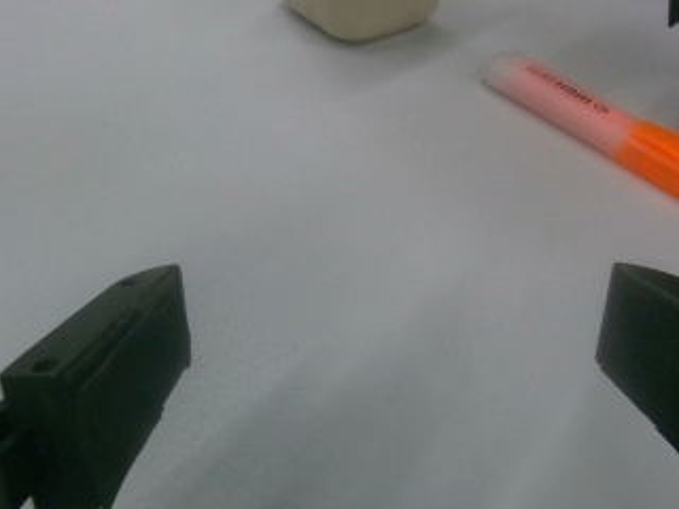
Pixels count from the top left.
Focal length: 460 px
<question>What's the 3D distance the point at [264, 393] to the point at [88, 75]?</question>
<answer>0.192 metres</answer>
<question>Kindly provide the distance between the point at [58, 338] and the point at [476, 124].</question>
<answer>0.205 metres</answer>
<question>Say whether the point at [88, 75] is located less than 0.1 metres from the camera that shot this.</question>
<answer>no</answer>
<question>Which one is deeper in the image, the point at [225, 181] or the point at [476, 124]?</question>
<answer>the point at [476, 124]</answer>
<question>Which sits in front relative to the camera, the point at [58, 338] or the point at [590, 22]?</question>
<answer>the point at [58, 338]</answer>
